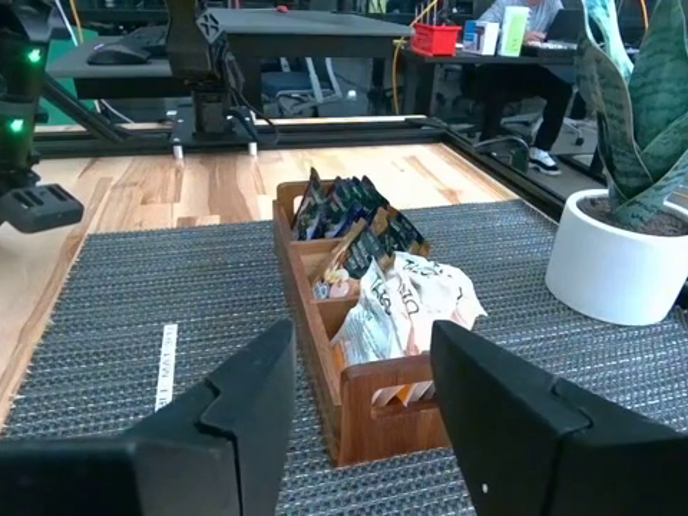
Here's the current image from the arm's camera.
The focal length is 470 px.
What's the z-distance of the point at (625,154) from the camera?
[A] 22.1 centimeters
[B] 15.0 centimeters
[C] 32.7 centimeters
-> [C]
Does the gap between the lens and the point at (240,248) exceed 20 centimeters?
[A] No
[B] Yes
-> [B]
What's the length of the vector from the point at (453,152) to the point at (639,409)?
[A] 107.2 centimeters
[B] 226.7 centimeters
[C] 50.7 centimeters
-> [C]
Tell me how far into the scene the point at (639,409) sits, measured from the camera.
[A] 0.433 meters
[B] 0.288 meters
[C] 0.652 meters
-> [B]
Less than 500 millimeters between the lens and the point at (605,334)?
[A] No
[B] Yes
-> [B]
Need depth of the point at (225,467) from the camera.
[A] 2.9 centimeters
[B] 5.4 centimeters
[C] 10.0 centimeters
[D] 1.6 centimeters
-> [B]
